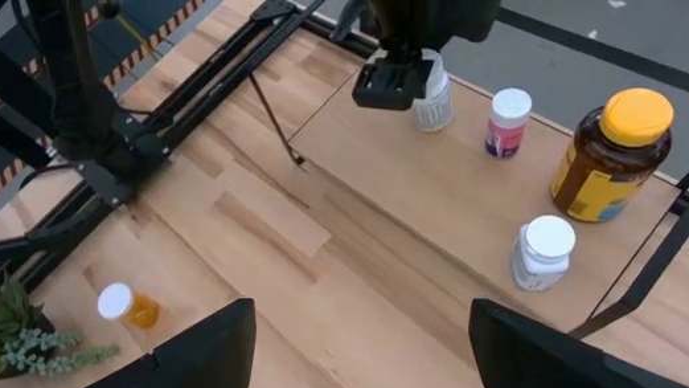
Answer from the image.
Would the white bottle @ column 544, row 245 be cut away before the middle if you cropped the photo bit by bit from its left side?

no

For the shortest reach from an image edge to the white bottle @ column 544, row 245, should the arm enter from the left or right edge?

right

